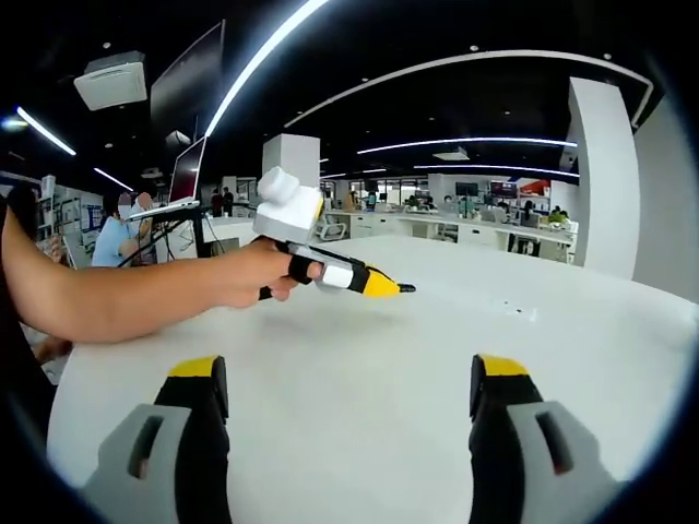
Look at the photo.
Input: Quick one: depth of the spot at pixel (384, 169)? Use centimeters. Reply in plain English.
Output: From where the picture was taken, the spot at pixel (384, 169) is about 480.8 centimeters away.
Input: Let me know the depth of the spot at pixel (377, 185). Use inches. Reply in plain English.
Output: Measured from the camera, the spot at pixel (377, 185) is 189.3 inches away.
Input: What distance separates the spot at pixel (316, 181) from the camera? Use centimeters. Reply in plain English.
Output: The z-distance from the camera to the spot at pixel (316, 181) is 487.8 centimeters.
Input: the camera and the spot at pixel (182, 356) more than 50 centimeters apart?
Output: no
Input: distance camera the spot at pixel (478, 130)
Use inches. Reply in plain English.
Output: Measured from the camera, the spot at pixel (478, 130) is 128.0 inches away.
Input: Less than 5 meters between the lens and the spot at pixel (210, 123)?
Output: yes
